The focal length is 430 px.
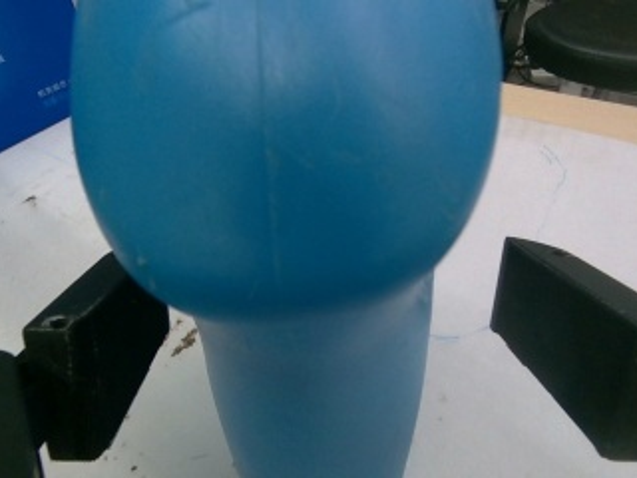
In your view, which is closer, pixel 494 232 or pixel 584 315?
pixel 584 315

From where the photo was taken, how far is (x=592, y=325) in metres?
0.076

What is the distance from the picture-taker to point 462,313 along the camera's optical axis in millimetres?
205

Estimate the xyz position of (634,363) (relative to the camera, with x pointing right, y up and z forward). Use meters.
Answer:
(0.048, -0.019, 0.069)

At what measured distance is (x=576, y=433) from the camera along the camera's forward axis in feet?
0.541

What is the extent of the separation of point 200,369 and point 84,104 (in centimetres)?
16.9

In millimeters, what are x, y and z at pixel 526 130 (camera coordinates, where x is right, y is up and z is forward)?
(143, 75, 309)

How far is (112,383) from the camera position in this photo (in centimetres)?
7.2

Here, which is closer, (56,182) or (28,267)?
(28,267)

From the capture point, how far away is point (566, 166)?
0.278m

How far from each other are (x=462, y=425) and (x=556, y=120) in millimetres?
251

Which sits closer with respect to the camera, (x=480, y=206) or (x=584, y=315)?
(x=584, y=315)

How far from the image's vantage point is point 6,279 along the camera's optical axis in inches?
9.23

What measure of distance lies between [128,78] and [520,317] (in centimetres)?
9.1

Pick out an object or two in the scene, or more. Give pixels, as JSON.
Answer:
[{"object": "bottle", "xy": [287, 180]}]

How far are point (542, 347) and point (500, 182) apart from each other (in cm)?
20.1

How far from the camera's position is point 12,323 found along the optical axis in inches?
8.37

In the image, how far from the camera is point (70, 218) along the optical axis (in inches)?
10.64
